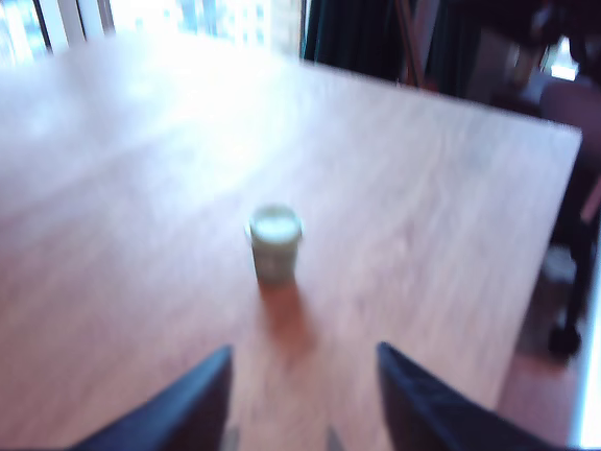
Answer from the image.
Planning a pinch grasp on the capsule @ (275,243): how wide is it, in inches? My estimate is 1 inch.
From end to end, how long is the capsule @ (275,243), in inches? Looks like 2 inches.
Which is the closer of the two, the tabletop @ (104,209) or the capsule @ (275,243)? The capsule, it seems.
